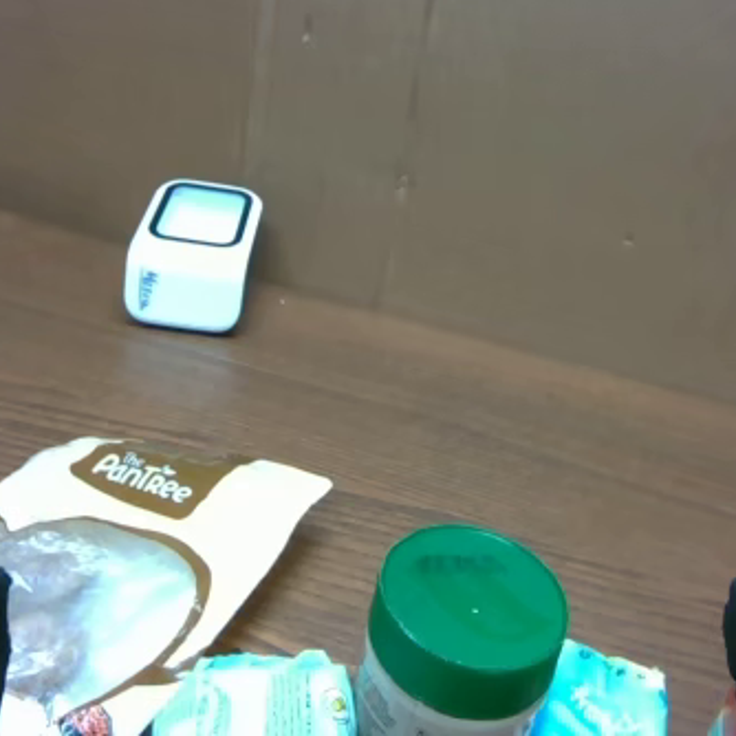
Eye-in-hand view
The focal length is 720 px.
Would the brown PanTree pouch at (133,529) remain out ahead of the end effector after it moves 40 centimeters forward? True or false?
False.
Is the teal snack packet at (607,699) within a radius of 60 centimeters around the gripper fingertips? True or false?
True.
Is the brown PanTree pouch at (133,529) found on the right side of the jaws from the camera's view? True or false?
False.
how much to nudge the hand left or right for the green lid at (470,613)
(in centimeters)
Right 2.7 centimeters.
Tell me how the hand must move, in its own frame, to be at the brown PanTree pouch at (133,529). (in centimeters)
Left 11.0 centimeters, down 13.5 centimeters, forward 17.5 centimeters.
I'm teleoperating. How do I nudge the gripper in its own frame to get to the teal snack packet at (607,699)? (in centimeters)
Right 8.6 centimeters, down 17.3 centimeters, forward 12.2 centimeters.
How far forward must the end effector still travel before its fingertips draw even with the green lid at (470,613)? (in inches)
About 4.0 inches.
